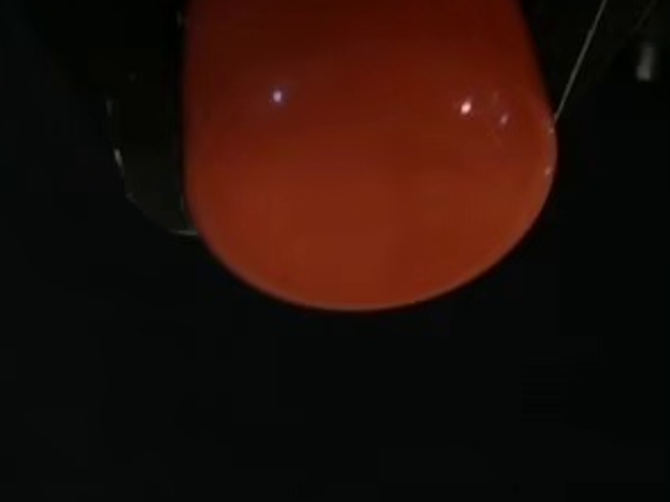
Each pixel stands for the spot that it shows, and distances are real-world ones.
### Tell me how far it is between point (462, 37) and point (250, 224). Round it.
0.02 m

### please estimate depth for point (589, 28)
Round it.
0.08 m

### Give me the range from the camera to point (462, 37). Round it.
0.07 m

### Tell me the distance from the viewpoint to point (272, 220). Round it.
0.07 m

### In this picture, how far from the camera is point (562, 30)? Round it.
0.08 m

